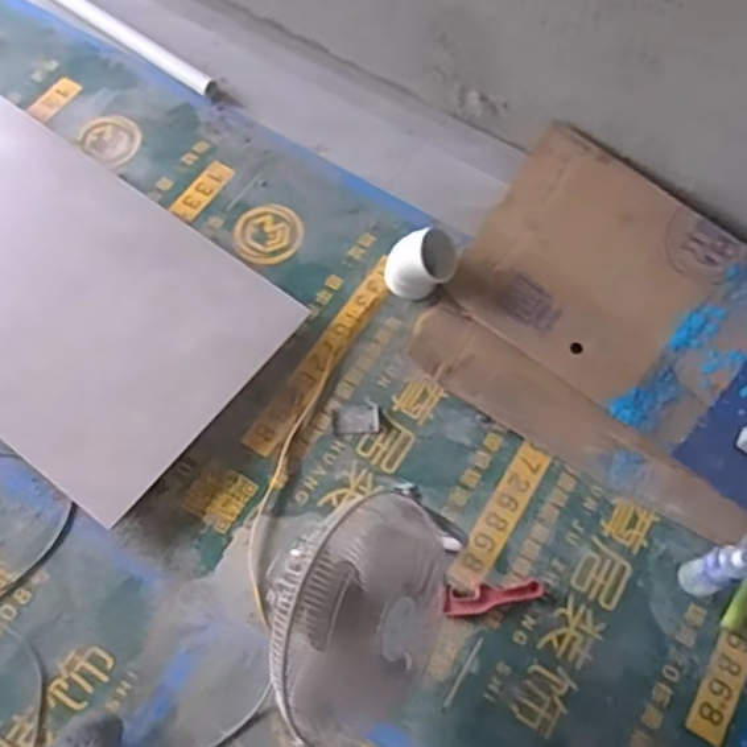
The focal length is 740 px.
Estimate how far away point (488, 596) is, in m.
1.38
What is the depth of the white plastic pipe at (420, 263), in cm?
162.6
